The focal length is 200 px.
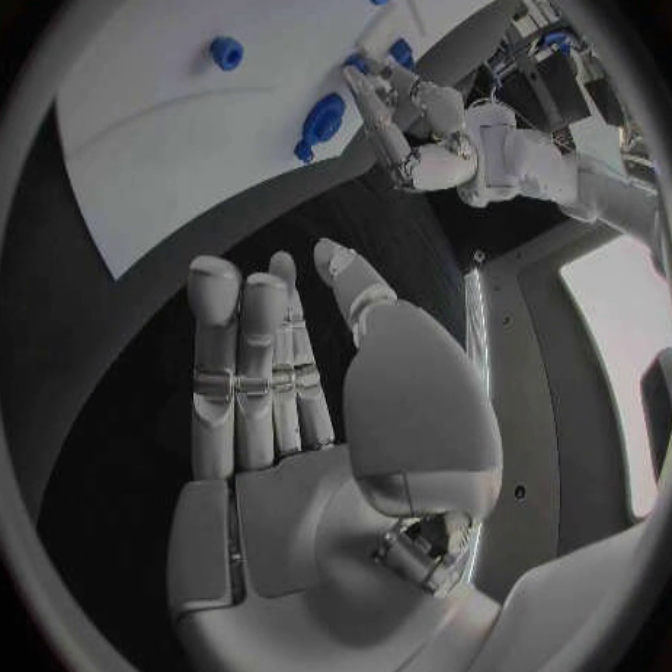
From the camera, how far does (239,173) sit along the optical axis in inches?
6.15

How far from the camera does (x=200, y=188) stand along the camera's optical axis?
0.126 meters

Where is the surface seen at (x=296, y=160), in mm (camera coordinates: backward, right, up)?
(-222, -54, 192)

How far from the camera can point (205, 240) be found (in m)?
0.213

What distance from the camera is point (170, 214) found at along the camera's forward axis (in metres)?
0.117

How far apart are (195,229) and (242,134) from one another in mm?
110

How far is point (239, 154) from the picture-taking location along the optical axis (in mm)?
135

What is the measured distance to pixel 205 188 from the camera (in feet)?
0.435

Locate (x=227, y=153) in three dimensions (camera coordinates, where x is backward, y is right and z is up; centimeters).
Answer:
(-12.2, -9.1, 12.3)

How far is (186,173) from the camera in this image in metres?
0.102

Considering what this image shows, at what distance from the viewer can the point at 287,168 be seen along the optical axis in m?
0.220

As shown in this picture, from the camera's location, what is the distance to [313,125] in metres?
0.165

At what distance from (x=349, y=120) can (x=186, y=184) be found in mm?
246

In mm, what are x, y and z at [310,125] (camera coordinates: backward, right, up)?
(-164, -27, 182)
